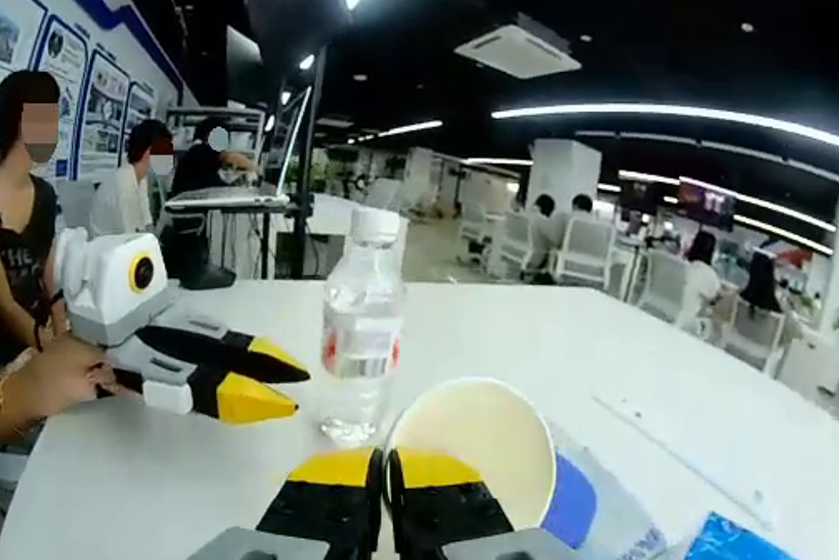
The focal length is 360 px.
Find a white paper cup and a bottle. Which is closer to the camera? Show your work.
White paper cup: pixel (473, 419), depth ≈ 13.4 cm
Bottle: pixel (363, 292), depth ≈ 22.8 cm
Compare the depths: 13.4 < 22.8
Answer: white paper cup
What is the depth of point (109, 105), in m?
2.081
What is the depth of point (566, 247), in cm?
267.8
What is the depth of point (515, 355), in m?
0.468
